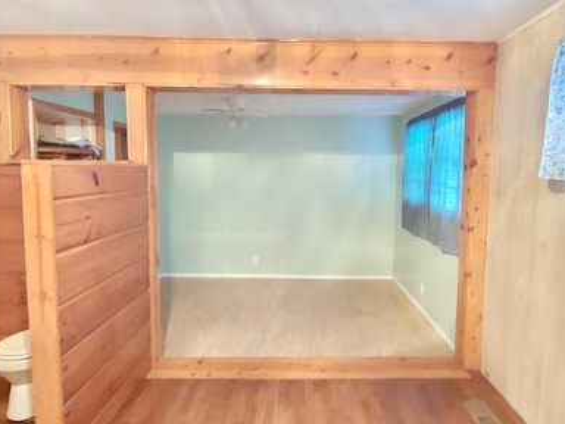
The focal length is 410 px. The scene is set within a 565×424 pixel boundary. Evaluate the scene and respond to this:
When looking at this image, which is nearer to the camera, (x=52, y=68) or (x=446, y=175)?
(x=52, y=68)

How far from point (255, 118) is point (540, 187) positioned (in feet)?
13.0

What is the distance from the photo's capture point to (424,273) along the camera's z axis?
4140 mm

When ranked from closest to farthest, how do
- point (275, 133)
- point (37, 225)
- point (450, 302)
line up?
point (37, 225) → point (450, 302) → point (275, 133)

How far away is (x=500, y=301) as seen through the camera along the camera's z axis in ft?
8.17

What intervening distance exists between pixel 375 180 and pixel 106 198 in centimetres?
395

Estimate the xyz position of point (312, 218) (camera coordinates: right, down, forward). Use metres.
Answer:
(0.42, 0.09, 5.56)

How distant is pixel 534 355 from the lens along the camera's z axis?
2111 mm

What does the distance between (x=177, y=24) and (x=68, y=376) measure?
1.93 meters

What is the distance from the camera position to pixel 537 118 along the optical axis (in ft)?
6.83

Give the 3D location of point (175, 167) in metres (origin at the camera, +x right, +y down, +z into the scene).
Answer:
(-1.46, -0.62, 5.61)

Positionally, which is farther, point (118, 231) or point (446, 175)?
point (446, 175)

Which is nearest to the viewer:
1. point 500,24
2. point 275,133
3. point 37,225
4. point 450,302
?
point 37,225

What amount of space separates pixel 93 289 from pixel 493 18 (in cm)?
254

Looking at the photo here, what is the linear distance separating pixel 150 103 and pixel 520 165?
2.32m

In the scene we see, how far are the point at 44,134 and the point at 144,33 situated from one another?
4.89 feet

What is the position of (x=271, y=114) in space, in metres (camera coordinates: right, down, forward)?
(-0.14, -1.28, 5.33)

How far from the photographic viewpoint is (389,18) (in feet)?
7.19

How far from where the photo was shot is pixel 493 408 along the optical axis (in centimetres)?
233

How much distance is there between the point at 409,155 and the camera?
463 centimetres

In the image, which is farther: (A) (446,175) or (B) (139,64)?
(A) (446,175)

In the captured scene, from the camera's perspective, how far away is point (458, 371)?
274cm

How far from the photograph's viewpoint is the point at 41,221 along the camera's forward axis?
1.74 meters
